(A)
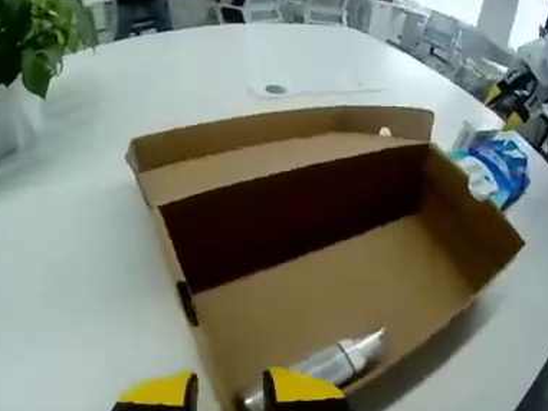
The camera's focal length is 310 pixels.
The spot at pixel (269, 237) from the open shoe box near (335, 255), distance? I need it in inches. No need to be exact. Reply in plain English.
It's about 3 inches.
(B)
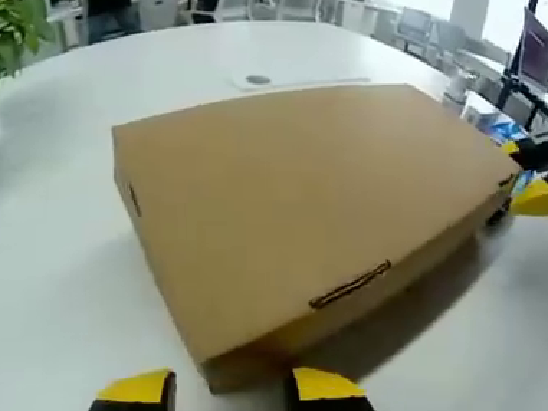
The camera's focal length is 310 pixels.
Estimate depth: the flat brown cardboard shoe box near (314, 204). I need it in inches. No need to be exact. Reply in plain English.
Close to 5 inches.
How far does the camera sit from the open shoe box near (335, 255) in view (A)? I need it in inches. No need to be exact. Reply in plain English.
Maybe 11 inches.
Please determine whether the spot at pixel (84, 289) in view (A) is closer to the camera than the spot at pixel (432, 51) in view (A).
yes
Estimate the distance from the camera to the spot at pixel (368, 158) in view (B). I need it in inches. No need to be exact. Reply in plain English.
Roughly 7 inches.
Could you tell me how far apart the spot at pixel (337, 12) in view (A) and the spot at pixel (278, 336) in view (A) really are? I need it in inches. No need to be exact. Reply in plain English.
I get 131 inches.
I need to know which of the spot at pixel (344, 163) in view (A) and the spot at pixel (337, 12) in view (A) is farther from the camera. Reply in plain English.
The spot at pixel (337, 12) in view (A) lies farther out.
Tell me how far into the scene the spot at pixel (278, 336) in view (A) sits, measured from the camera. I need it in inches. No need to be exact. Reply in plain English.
It's 9 inches away.
